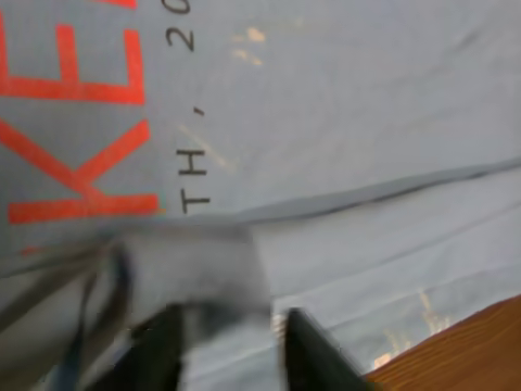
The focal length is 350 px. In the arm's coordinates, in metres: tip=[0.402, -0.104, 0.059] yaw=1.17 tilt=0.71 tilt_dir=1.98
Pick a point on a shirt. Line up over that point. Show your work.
Shirt: at (198, 266)
Spot straight below the gripper: (158, 279)
Gap right in the picture: about 0.019 m
Gap up in the picture: about 0.005 m
Picture right, in the arm's axes = (cos(yaw), sin(yaw)) = (cos(1.17), sin(1.17)) = (0.390, 0.921)
Picture up, in the arm's axes = (-sin(yaw), cos(yaw)) = (-0.921, 0.390)
Move = gap right * picture right + gap up * picture up = 0.019 * (0.390, 0.921) + 0.005 * (-0.921, 0.390) = (0.003, 0.019) m
Goal = tip + move = (0.402, -0.104) + (0.003, 0.019) = (0.405, -0.085) m
Length of the move = sqrt(0.003^2 + 0.019^2) = 0.019 m
Lined up before the move (within 0.02 m)? 0.019 < 0.02, so yes
